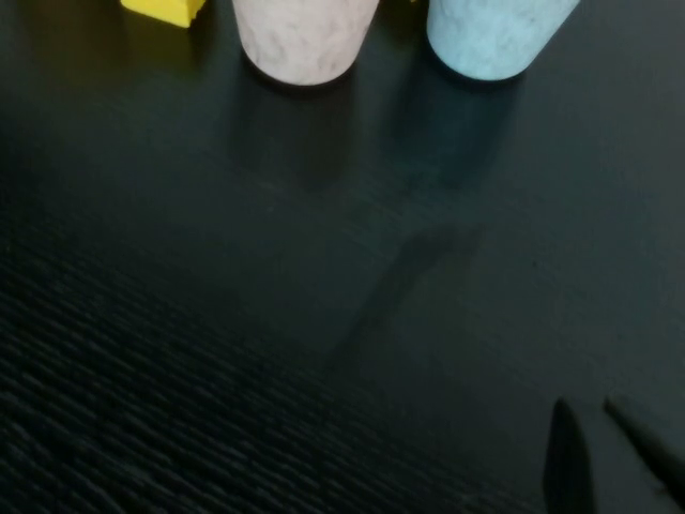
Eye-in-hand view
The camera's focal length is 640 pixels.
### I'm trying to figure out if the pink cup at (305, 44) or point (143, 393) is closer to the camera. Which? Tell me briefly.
Point (143, 393) is nearer.

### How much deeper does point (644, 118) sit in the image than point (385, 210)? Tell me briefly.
Point (644, 118) is farther by 49 millimeters.

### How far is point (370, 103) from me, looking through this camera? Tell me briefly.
Roughly 336 millimeters from the viewpoint.

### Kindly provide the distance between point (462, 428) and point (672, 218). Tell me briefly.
About 162 millimeters.

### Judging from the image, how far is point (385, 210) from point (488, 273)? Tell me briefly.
Looks like 57 millimeters.

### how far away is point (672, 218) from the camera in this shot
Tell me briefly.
That's 332 millimeters.

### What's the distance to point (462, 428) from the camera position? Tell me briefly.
It's roughly 270 millimeters from the lens.

